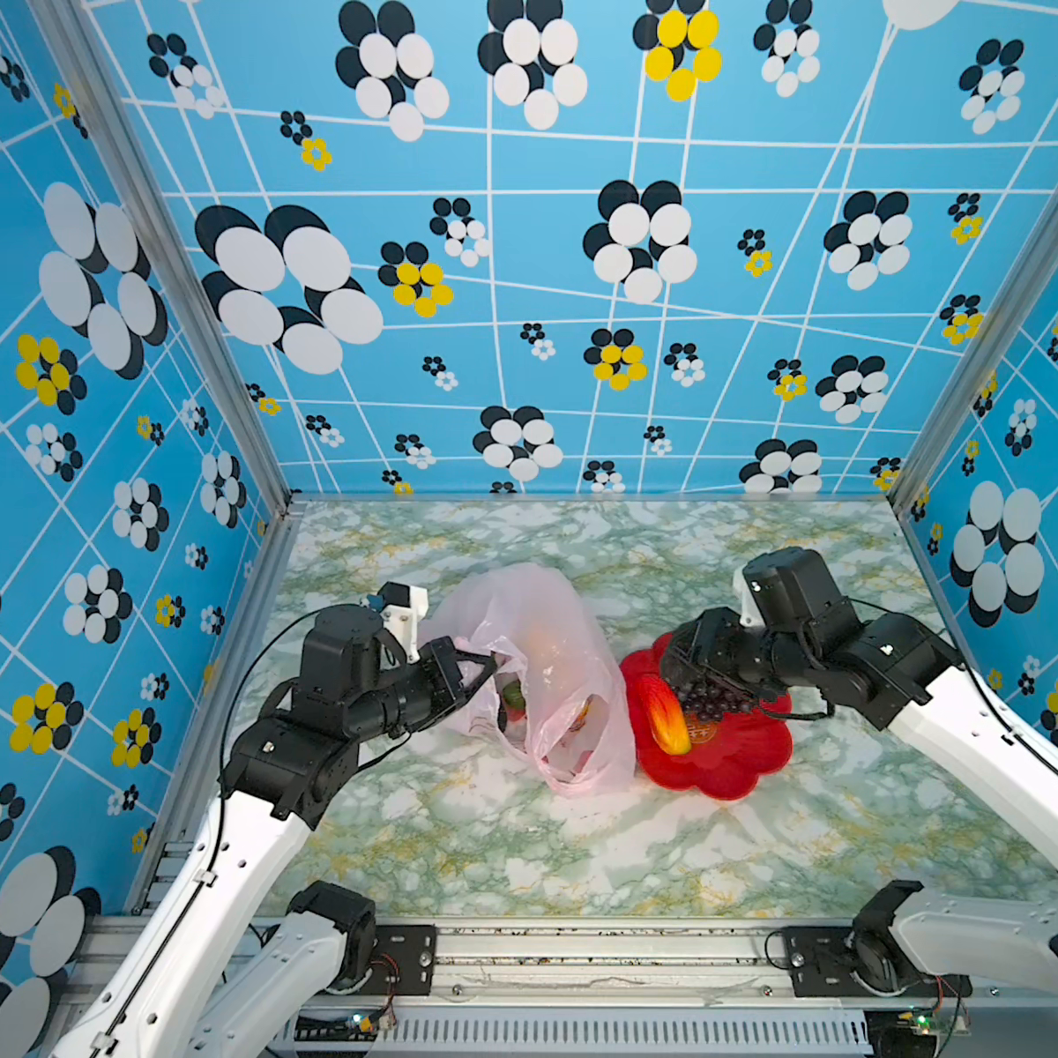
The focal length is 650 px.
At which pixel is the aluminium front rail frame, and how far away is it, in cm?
(502, 989), 74.0 cm
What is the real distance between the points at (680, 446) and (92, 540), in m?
0.908
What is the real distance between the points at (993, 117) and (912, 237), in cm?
15.0
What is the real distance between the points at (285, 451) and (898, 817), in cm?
114.1
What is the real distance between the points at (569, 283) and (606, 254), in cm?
6.8
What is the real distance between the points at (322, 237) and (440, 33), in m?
0.292
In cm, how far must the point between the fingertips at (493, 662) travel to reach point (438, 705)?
10.4
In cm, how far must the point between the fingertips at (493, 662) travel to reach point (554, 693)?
13.7
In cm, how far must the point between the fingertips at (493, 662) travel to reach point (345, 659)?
21.6
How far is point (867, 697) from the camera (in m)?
0.498
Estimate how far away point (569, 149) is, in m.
0.821
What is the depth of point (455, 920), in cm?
79.3
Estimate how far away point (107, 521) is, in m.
0.808
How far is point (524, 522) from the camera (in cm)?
119.4
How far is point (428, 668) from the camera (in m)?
0.629
